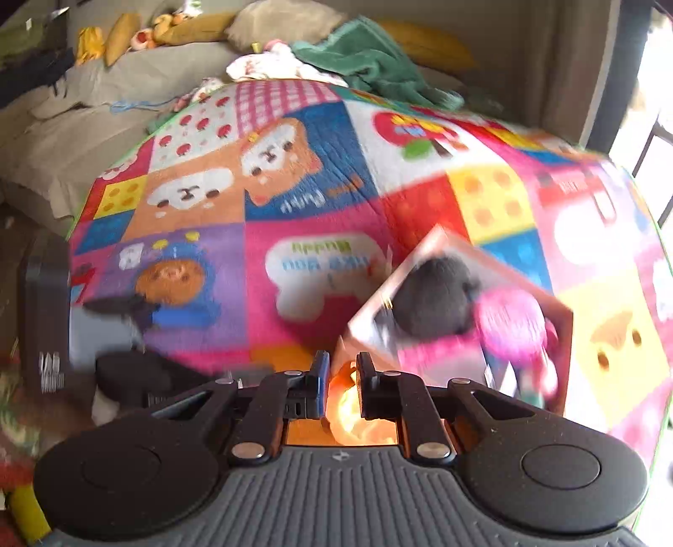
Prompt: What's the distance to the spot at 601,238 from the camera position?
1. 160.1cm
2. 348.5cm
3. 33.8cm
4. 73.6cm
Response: 3

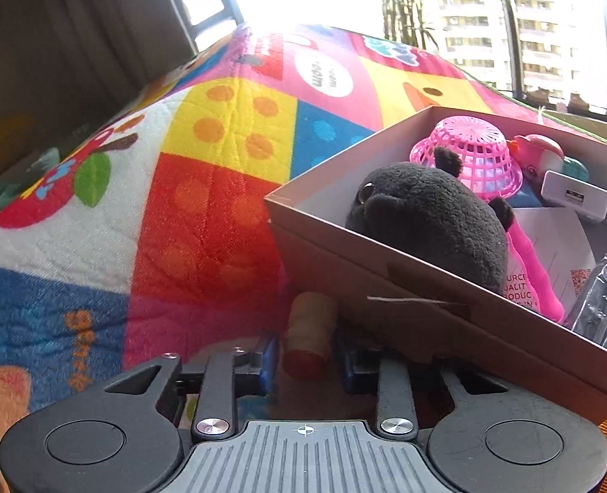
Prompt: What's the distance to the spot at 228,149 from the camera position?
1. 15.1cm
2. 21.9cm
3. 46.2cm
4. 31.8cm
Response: 2

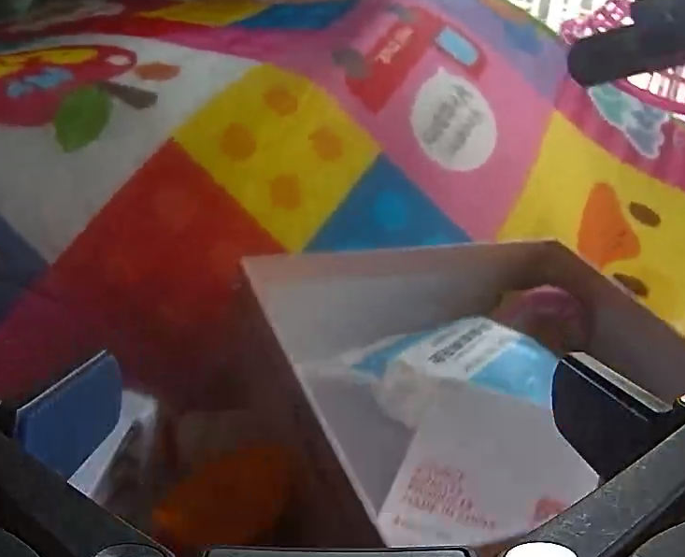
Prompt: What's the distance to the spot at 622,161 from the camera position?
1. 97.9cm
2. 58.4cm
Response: 2

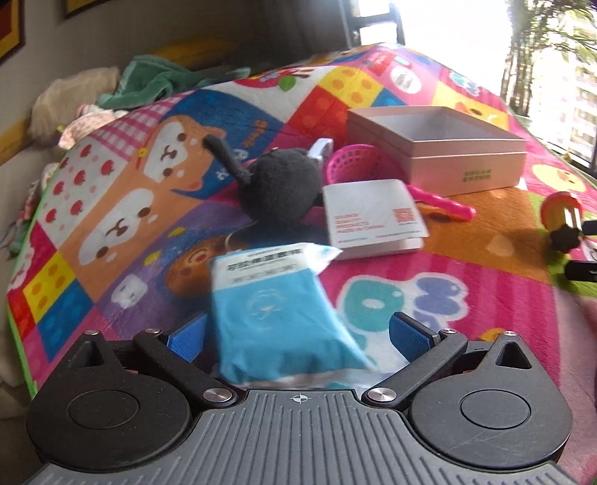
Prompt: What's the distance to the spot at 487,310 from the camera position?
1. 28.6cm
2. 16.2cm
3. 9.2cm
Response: 2

